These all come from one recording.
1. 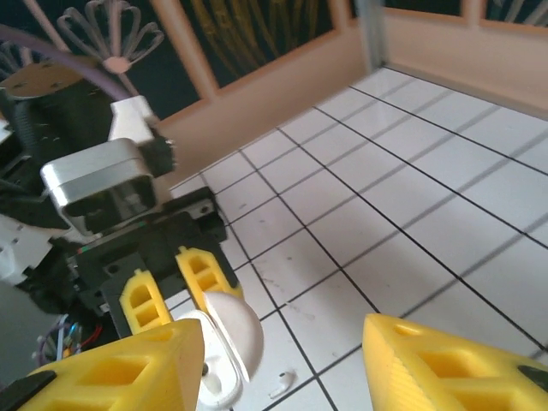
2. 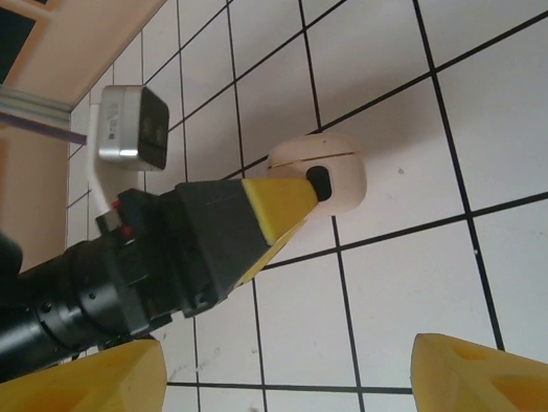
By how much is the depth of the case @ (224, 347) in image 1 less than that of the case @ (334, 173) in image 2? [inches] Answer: 2.4
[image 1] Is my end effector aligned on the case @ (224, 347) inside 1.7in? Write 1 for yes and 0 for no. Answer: 0
